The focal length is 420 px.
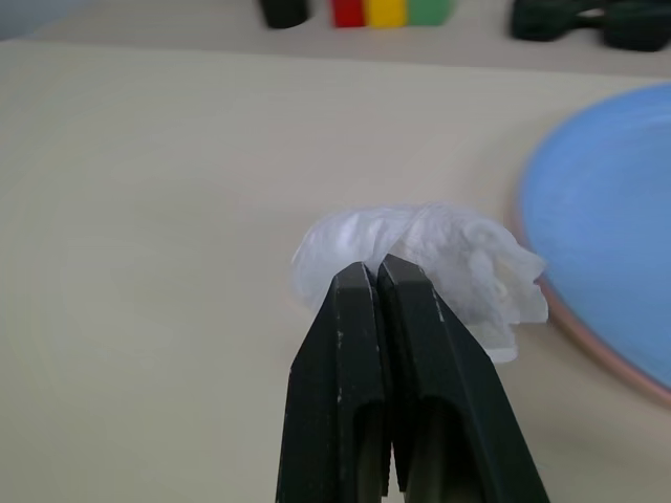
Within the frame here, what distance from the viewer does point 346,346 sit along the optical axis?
65mm

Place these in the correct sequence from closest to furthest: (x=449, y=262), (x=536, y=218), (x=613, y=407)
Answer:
(x=449, y=262), (x=613, y=407), (x=536, y=218)

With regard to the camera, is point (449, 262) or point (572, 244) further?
point (572, 244)

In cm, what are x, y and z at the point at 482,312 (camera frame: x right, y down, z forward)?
(3.6, 1.5, 9.7)

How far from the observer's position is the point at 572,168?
0.772 ft

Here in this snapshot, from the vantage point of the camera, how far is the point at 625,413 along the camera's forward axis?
0.504 feet

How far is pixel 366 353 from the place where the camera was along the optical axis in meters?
0.064

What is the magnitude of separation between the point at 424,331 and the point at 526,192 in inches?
7.46

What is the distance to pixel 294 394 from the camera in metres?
0.062

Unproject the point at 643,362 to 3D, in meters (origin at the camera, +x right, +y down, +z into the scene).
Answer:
(0.122, 0.044, 0.159)

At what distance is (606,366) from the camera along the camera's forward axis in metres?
0.167

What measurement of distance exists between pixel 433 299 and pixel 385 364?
0.55 inches

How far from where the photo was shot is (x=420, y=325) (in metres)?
0.067

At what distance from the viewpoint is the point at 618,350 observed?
0.163m

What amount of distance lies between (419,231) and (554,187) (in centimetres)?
16.3

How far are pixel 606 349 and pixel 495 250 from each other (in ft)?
0.334

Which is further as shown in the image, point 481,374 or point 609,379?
point 609,379

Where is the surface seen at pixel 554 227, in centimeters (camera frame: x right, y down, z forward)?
(11.6, -1.1, 21.2)

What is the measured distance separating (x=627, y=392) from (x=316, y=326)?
153mm

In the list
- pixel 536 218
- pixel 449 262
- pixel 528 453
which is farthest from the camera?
pixel 536 218

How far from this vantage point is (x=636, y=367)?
0.511 ft

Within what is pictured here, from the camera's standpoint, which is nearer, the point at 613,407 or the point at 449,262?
the point at 449,262

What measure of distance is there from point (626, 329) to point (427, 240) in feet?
0.414
